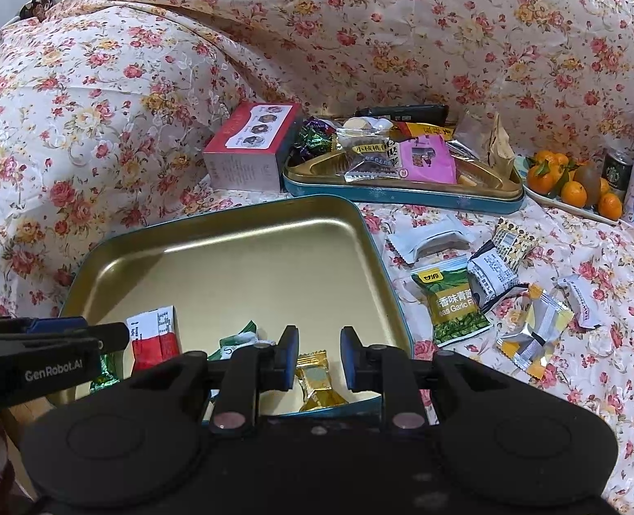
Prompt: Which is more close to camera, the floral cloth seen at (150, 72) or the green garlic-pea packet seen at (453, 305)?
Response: the green garlic-pea packet

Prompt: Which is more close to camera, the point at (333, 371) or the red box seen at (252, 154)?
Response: the point at (333, 371)

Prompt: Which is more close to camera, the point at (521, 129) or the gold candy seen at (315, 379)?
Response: the gold candy seen at (315, 379)

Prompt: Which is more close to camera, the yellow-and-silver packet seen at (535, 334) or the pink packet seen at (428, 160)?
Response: the yellow-and-silver packet

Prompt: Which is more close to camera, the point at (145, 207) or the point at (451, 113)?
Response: the point at (145, 207)

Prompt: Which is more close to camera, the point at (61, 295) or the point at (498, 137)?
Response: the point at (61, 295)

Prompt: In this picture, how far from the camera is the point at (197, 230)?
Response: about 31.7 centimeters

